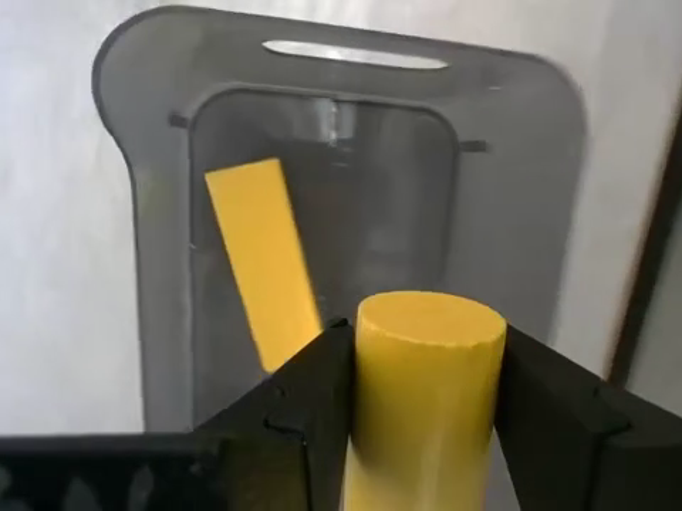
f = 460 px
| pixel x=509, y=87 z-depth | 210 mm |
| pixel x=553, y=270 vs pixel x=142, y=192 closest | pixel x=142, y=192 |
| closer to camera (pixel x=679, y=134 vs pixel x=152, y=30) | pixel x=152, y=30 |
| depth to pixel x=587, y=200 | 230 mm |
